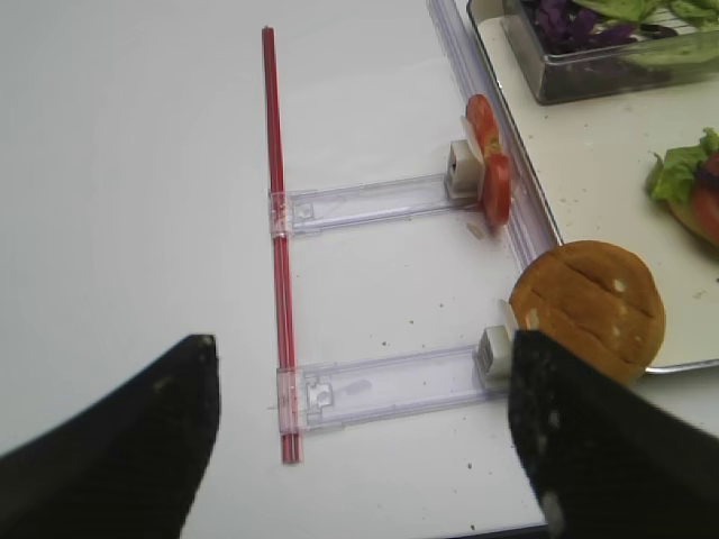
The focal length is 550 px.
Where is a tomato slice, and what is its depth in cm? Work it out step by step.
Location: (498, 185)
Edge pixels: (493, 226), (499, 153)
Apparent span = √((499 − 493)² + (226 − 153)²) = 73 px
Actual span ≈ 4.7 cm
Depth = focal length × actual span / apparent span = 550 × 4.7 / 73 = 35.4 cm
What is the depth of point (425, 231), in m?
0.392
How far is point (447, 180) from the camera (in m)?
0.399
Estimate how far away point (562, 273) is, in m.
0.314
